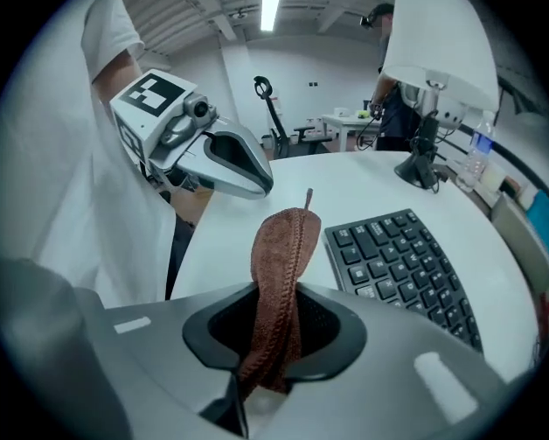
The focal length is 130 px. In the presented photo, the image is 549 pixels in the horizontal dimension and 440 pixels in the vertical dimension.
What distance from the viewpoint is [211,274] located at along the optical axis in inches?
5.56

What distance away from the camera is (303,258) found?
0.341ft

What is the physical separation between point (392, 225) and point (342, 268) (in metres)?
0.081

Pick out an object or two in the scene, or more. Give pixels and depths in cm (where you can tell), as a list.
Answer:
- keyboard [405, 268]
- cloth [280, 260]: 10.1 cm

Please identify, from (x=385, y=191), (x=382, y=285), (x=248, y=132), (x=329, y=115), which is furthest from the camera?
(x=329, y=115)

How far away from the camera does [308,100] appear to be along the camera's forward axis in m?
2.439

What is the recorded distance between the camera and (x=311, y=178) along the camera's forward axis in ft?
0.818

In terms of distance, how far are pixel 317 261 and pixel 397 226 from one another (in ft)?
0.333

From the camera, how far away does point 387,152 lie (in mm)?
304

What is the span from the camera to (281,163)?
322mm

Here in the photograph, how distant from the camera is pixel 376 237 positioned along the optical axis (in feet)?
0.377

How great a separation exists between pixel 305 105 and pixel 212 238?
12.204 ft

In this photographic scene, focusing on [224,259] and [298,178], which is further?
[298,178]

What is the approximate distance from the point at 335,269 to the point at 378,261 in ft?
0.140

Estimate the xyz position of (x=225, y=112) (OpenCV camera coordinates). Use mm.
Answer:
(-1132, -2502, 2462)

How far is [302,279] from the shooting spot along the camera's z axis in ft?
0.399

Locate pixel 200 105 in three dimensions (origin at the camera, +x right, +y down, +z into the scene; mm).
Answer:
(-77, -119, 101)

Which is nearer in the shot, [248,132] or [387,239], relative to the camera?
[387,239]
